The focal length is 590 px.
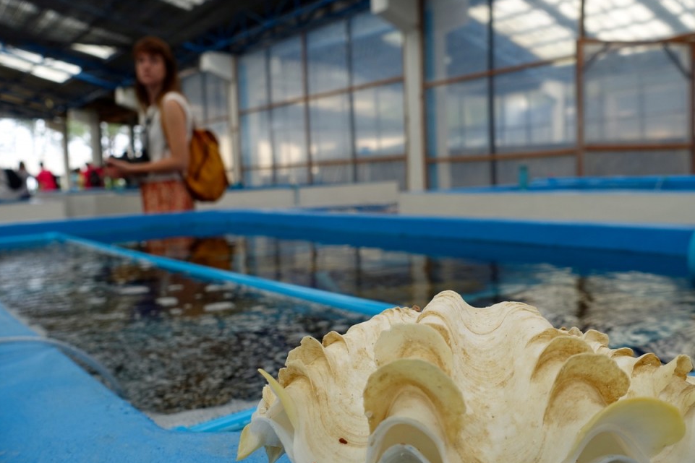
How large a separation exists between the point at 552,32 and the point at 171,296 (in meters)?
9.71

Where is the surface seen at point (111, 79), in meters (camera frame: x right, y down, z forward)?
(-8.67, -5.61, 21.45)

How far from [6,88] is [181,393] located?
99.5ft

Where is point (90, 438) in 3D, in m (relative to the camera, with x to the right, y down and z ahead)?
(-0.38, 0.31, 0.86)

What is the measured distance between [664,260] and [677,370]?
3249mm

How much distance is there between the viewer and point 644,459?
480mm

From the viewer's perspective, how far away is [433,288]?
9.53ft

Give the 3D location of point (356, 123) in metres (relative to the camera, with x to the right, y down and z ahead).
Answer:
(0.24, -2.73, 14.75)

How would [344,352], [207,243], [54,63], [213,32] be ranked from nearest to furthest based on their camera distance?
1. [344,352]
2. [207,243]
3. [213,32]
4. [54,63]

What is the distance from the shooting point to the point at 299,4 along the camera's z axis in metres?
14.4

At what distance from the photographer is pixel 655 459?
51cm

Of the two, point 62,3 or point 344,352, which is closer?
point 344,352

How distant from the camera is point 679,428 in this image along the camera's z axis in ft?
1.52

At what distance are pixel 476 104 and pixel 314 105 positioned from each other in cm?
538

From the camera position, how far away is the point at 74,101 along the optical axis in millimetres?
27210

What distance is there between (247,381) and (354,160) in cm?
1359

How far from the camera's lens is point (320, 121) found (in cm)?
1577

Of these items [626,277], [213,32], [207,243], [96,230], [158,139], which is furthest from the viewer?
[213,32]

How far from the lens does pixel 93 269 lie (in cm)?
383

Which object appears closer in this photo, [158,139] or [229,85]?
[158,139]

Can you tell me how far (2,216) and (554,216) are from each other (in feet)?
24.7

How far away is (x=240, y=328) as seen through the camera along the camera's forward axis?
2.13 meters

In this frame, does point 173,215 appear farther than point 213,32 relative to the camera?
No
